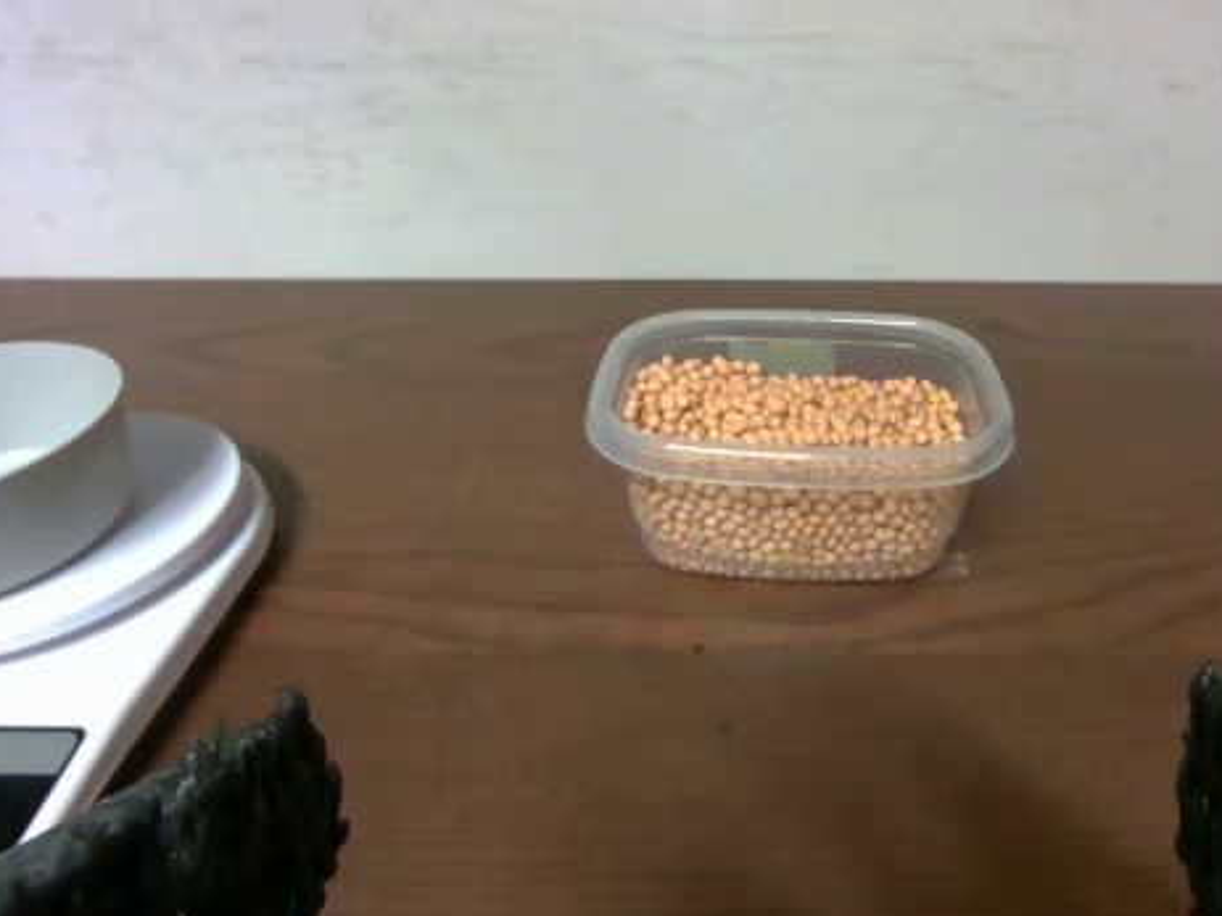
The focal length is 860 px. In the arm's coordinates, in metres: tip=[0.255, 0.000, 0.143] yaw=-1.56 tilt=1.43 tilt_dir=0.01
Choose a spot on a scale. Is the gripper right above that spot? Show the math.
Scale: at (46, 669)
Where the gripper would land: below the picture
Offset right in the picture: about -0.228 m
Offset up in the picture: about 0.135 m
Picture right, in the arm's axes = (cos(yaw), sin(yaw)) = (cos(-1.56), sin(-1.56)) = (0.011, -1.000)
Picture up, in the arm's axes = (-sin(yaw), cos(yaw)) = (1.000, 0.011)
Move = offset right * picture right + offset up * picture up = -0.228 * (0.011, -1.000) + 0.135 * (1.000, 0.011) = (0.132, 0.229) m
New position = tip + move = (0.255, 0.000) + (0.132, 0.229) = (0.387, 0.229) m
Distance to move = sqrt(0.132^2 + 0.229^2) = 0.264 m
Lined up (within 0.02 m)? 0.264 >= 0.02, so no
